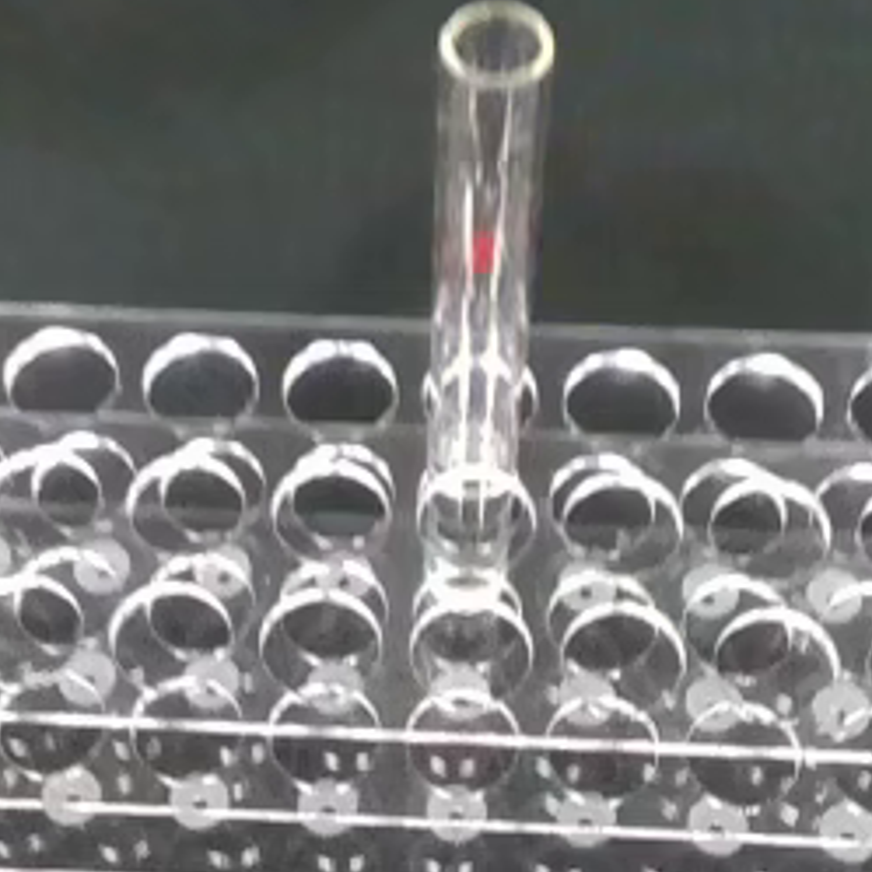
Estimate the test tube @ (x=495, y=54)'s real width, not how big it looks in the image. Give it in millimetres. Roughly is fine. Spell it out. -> fifteen millimetres
